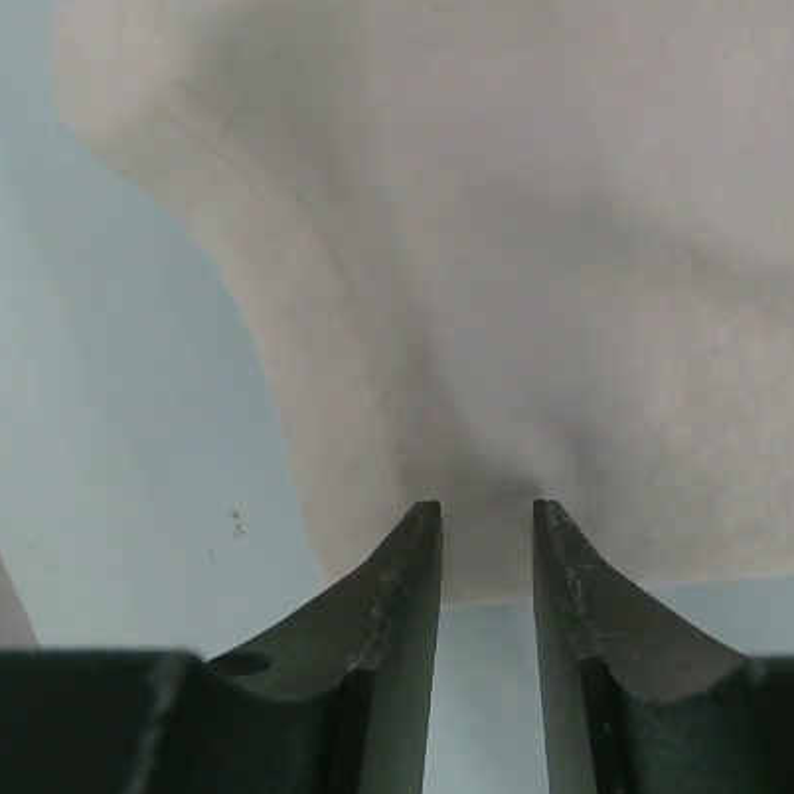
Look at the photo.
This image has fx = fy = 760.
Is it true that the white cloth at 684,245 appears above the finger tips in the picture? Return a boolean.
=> true
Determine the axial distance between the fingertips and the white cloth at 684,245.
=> 21 millimetres
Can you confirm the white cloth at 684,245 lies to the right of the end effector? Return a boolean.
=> true
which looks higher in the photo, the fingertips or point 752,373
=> point 752,373
